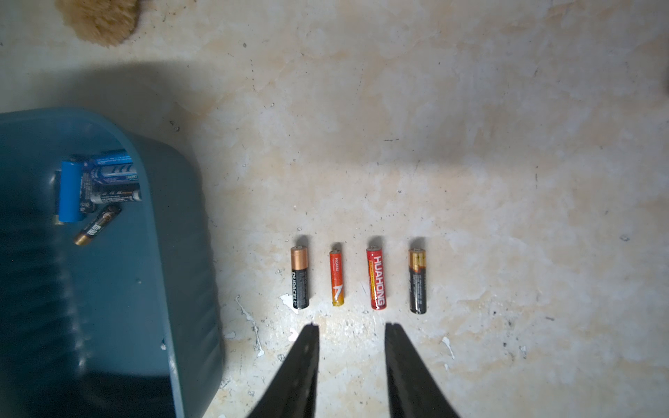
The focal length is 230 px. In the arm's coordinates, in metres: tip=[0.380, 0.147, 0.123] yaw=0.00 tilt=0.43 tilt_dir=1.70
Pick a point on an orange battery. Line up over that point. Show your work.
Orange battery: at (335, 254)
Spot straight below the gripper: (353, 263)
Offset right in the image ≈ -0.015 m
Offset up in the image ≈ 0.009 m
Image right, in the arm's axes = (cos(yaw), sin(yaw)) = (cos(0.00), sin(0.00)) = (1.000, 0.000)
Image up, in the arm's axes = (-sin(yaw), cos(yaw)) = (0.000, 1.000)
Move = offset right × image right + offset up × image up = -0.015 × (1.000, 0.000) + 0.009 × (0.000, 1.000) = (-0.015, 0.009) m
New position = tip + move = (0.380, 0.147) + (-0.015, 0.009) = (0.365, 0.156) m
Length of the move = √((-0.015)² + 0.009²) = 0.017 m
Lined up to begin with (within 0.02 m)? 0.017 < 0.02, so yes
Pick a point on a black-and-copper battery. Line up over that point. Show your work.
Black-and-copper battery: at (298, 251)
Spot straight below the gripper: (353, 263)
Offset right in the image ≈ -0.046 m
Offset up in the image ≈ 0.011 m
Image right, in the arm's axes = (cos(yaw), sin(yaw)) = (cos(0.00), sin(0.00)) = (1.000, 0.000)
Image up, in the arm's axes = (-sin(yaw), cos(yaw)) = (0.000, 1.000)
Move = offset right × image right + offset up × image up = -0.046 × (1.000, 0.000) + 0.011 × (0.000, 1.000) = (-0.046, 0.011) m
New position = tip + move = (0.380, 0.147) + (-0.046, 0.011) = (0.334, 0.158) m
Length of the move = √((-0.046)² + 0.011²) = 0.047 m
Lined up to begin with (within 0.02 m)? 0.047 ≥ 0.02, so no
